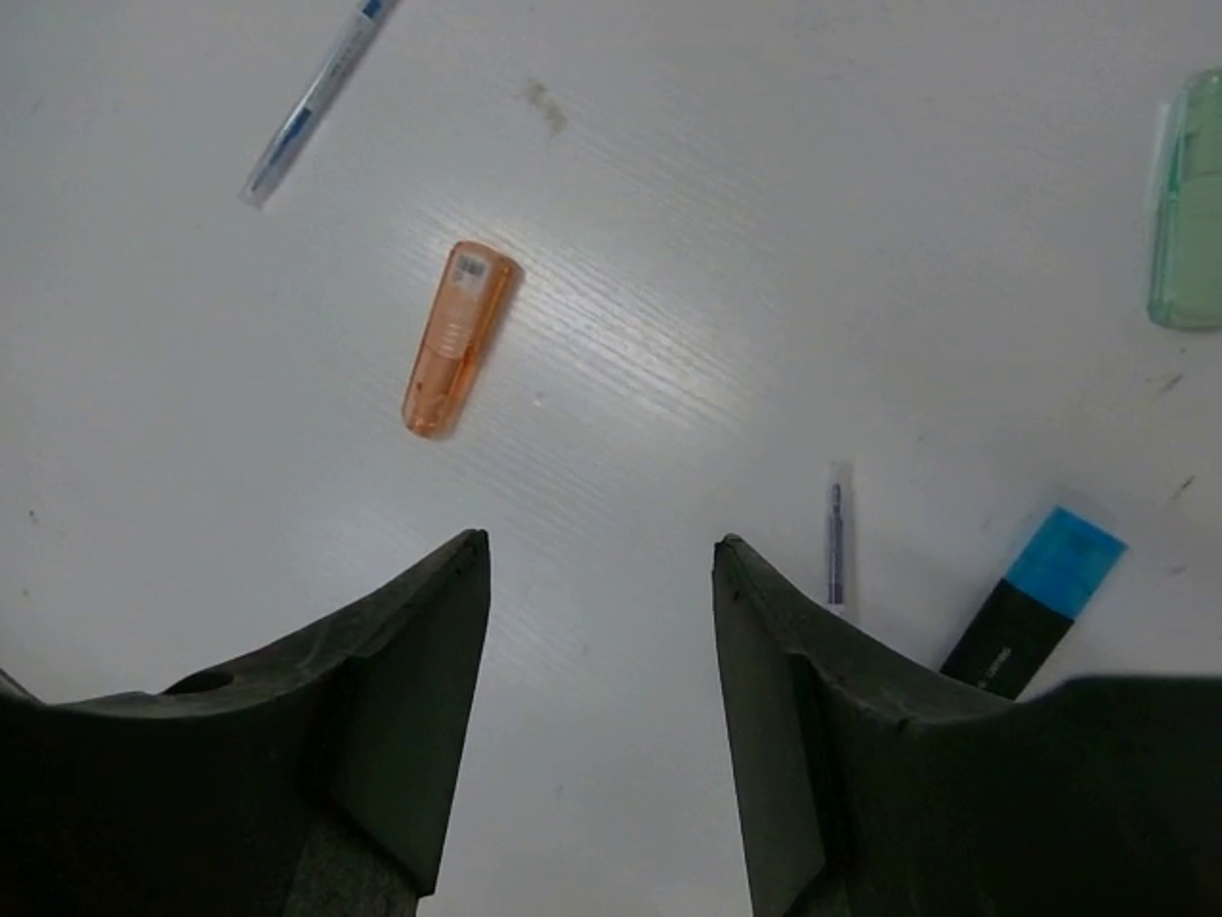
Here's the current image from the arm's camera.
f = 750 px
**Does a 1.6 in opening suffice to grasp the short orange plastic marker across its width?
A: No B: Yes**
B

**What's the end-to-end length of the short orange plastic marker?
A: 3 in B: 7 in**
A

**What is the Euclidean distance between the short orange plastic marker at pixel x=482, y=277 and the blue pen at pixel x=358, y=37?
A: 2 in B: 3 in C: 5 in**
C

